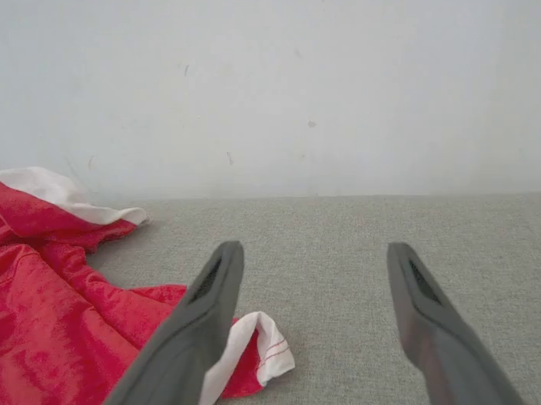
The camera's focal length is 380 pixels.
Which of the surface at column 447, row 182 or the surface at column 346, row 381 is the shorter distance from the camera? Use a full sentence.
=> Checking the surface at column 447, row 182 against the surface at column 346, row 381, the one with less depth is the surface at column 346, row 381.
From where the camera sits, does the surface at column 341, row 14 lie nearer than the surface at column 310, row 332? Answer yes or no.
=> No.
State how much farther from the camera the surface at column 492, row 166 is than the surface at column 199, row 341. A rough figure will do. Use a full sentence.
=> The camera's distance to the surface at column 492, row 166 is greater than its distance to the surface at column 199, row 341 by 16 inches.
